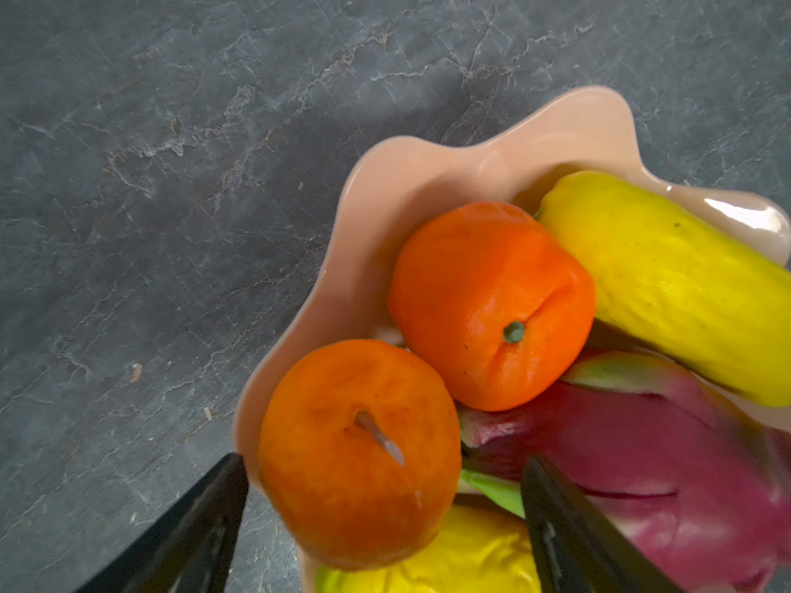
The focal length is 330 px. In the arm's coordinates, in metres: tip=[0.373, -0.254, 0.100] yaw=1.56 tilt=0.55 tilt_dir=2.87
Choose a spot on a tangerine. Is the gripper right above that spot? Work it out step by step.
Tangerine: at (344, 492)
Where the gripper would land: (378, 478)
Offset right in the image ≈ -0.010 m
Offset up in the image ≈ 0.003 m
Image right, in the arm's axes = (cos(yaw), sin(yaw)) = (cos(1.56), sin(1.56)) = (0.011, 1.000)
Image up, in the arm's axes = (-sin(yaw), cos(yaw)) = (-1.000, 0.011)
Move = offset right * image right + offset up * image up = -0.010 * (0.011, 1.000) + 0.003 * (-1.000, 0.011) = (-0.003, -0.010) m
Goal = tip + move = (0.373, -0.254) + (-0.003, -0.010) = (0.370, -0.264) m
Length of the move = sqrt((-0.003)^2 + (-0.010)^2) = 0.010 m
Lined up (within 0.02 m)? 0.010 < 0.02, so yes
